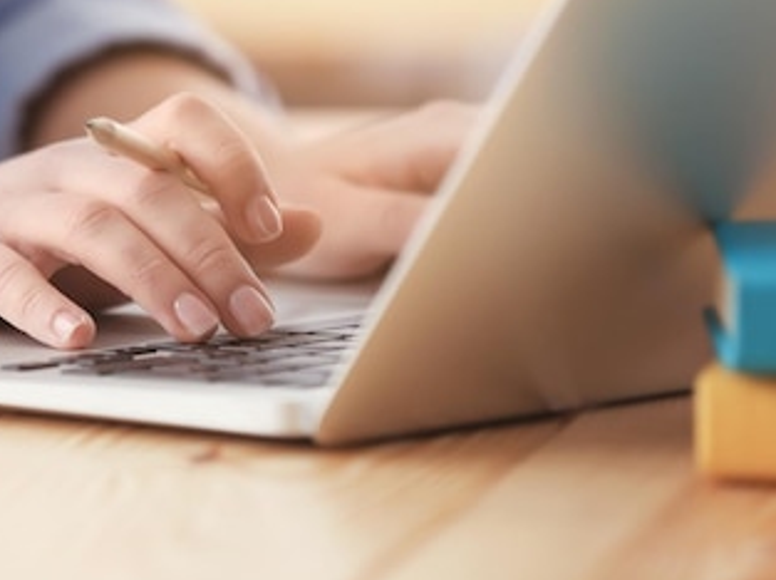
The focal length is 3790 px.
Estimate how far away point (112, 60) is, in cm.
199.8
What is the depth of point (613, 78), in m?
1.208
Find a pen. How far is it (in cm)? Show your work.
Pixel: (142, 149)
Endpoints: (85, 122), (209, 189)
Size in pixels = √((209 - 85)² + (189 - 122)²) = 141 px
True size ≈ 5.3 cm
Depth = focal length · true size / size in pixels = 3790 · 5.3 / 141 = 142.5 cm
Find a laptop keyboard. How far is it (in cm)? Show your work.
Pixel: (219, 358)
Endpoints: (3, 370), (348, 348)
Size in pixels = √((348 - 3)² + (370 - 348)²) = 346 px
True size ≈ 12.3 cm
Depth = focal length · true size / size in pixels = 3790 · 12.3 / 346 = 134.7 cm
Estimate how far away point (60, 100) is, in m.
1.996
